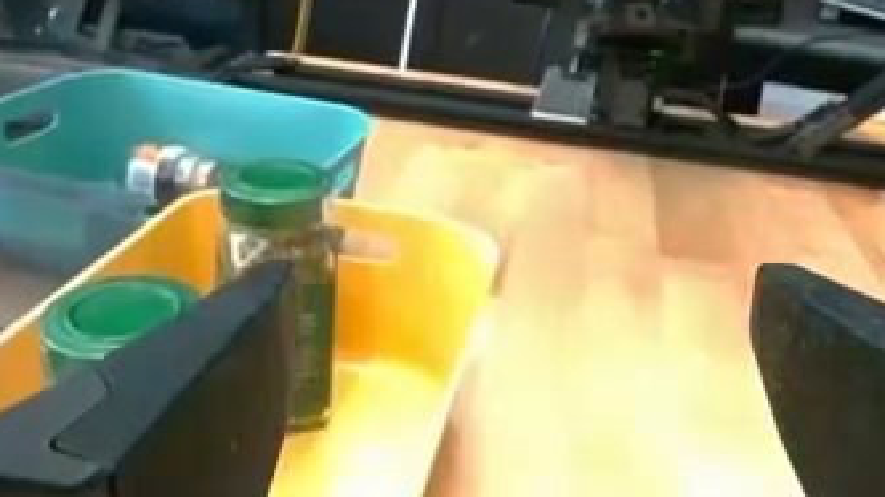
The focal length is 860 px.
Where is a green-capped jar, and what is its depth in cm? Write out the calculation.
Location: (112, 309)
Edge pixels: (43, 349), (165, 280)
Apparent size = sqrt((165 - 43)^2 + (349 - 280)^2) = 140 px
True size ≈ 4.2 cm
Distance from the camera = focal length * true size / apparent size = 860 * 4.2 / 140 = 25.8 cm
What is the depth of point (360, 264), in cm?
40.1
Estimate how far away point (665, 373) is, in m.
0.442
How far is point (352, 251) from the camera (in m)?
0.401
